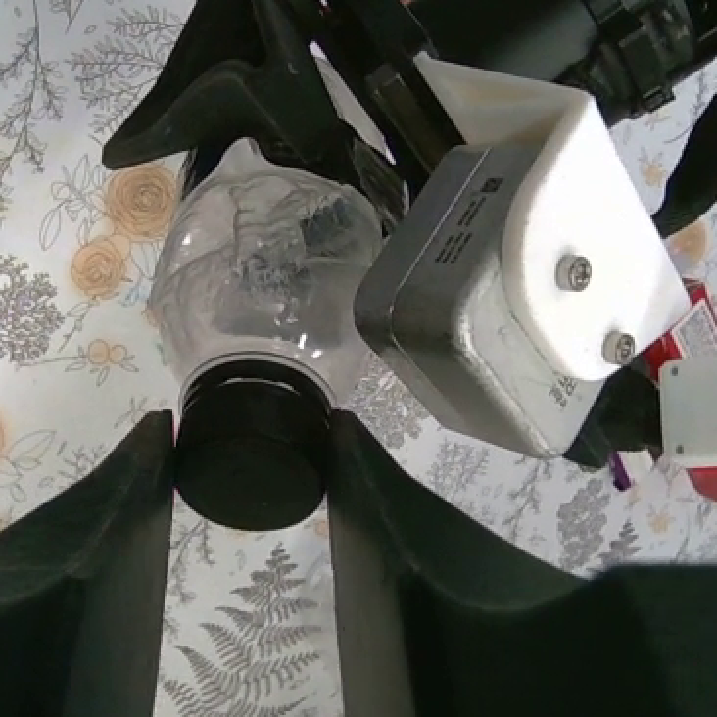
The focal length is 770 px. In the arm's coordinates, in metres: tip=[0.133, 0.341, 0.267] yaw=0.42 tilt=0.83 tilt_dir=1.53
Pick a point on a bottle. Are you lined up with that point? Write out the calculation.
Bottle: pixel (273, 243)
Going straight down, the gripper lands at: (252, 428)
Offset right in the picture ≈ 0.013 m
Offset up in the picture ≈ 0.035 m
Picture right, in the arm's axes = (cos(yaw), sin(yaw)) = (cos(0.42), sin(0.42)) = (0.913, 0.408)
Picture up, in the arm's axes = (-sin(yaw), cos(yaw)) = (-0.408, 0.913)
Move = offset right × picture right + offset up × picture up = 0.013 × (0.913, 0.408) + 0.035 × (-0.408, 0.913) = (-0.002, 0.037) m
New position = tip + move = (0.133, 0.341) + (-0.002, 0.037) = (0.131, 0.378) m
Length of the move = √((-0.002)² + 0.037²) = 0.037 m
Lined up (within 0.02 m)? 0.037 ≥ 0.02, so no
